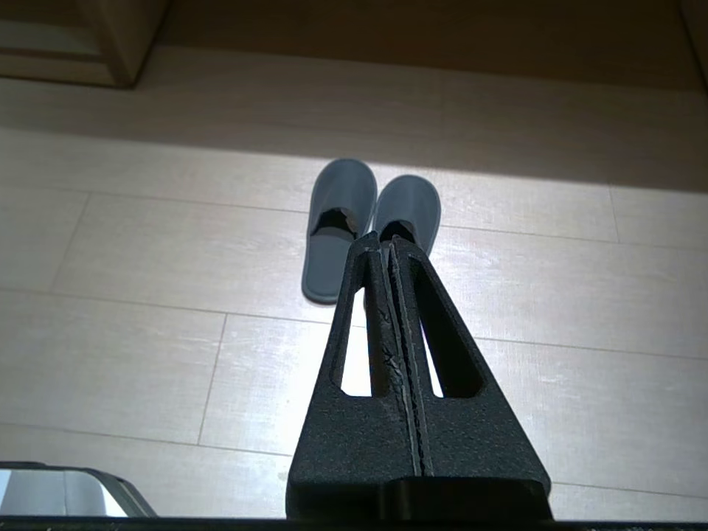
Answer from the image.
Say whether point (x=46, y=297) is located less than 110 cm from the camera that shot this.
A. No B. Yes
B.

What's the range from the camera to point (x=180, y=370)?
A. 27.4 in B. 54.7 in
A.

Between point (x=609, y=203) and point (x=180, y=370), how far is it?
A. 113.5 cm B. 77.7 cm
B.

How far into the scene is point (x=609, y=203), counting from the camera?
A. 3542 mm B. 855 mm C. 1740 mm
B.

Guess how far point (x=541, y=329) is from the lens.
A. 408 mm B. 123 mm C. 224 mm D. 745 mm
D.

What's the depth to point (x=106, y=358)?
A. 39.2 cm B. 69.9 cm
B.

